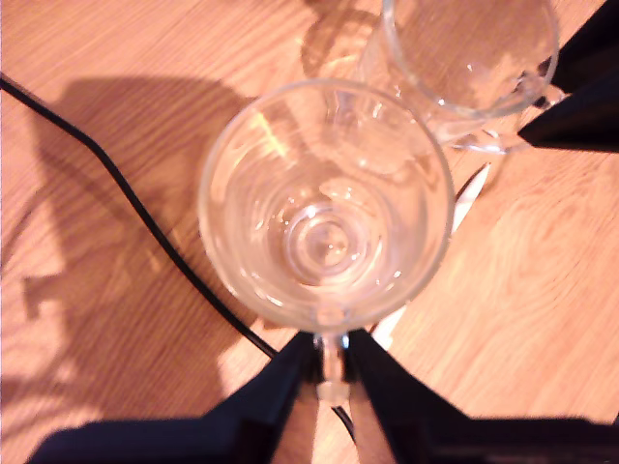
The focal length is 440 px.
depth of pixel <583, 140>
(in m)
About 0.153 m
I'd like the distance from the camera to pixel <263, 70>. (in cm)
About 24.7 cm
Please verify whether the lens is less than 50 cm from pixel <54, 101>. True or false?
True
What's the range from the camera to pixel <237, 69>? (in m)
About 0.244 m
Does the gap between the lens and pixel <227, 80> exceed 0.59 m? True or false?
False
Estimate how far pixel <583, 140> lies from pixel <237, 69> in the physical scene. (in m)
About 0.176 m
